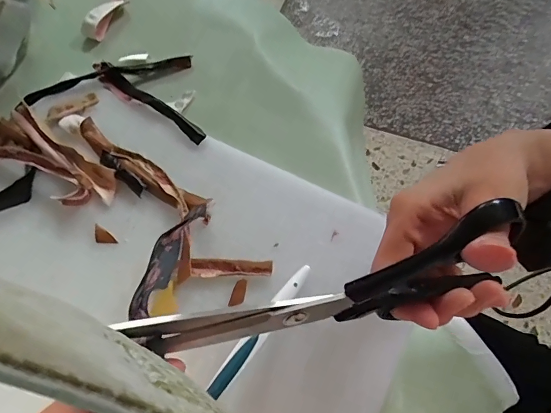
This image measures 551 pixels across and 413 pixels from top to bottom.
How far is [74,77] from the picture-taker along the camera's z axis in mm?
373

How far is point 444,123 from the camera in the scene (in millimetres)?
1087

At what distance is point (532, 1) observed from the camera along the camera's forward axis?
1.224m

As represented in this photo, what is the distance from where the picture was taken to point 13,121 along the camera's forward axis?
35.8 cm

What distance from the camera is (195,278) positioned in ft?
0.973

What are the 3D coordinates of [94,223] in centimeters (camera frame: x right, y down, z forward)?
(-14.5, 1.4, 32.3)

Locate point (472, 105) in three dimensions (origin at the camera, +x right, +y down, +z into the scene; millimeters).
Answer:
(582, -299, 1117)

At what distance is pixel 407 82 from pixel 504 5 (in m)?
0.465

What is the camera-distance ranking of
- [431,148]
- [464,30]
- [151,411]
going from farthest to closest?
[464,30], [431,148], [151,411]

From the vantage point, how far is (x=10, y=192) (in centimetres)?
33.5

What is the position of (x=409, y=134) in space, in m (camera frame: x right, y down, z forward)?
(0.390, -0.210, 1.113)

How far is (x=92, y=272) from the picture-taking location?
1.006 ft

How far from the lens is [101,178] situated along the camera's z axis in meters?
0.335

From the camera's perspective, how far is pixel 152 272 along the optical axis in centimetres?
19.0

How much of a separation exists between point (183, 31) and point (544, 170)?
34.6 centimetres

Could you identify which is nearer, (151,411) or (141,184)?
(151,411)

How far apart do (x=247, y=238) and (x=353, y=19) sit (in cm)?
115.9

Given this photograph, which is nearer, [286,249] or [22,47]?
[286,249]

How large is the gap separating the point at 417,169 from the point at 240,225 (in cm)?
86.6

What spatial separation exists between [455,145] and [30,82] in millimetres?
1016

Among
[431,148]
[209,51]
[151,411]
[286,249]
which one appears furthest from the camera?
[431,148]

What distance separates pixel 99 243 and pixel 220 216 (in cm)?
9.8
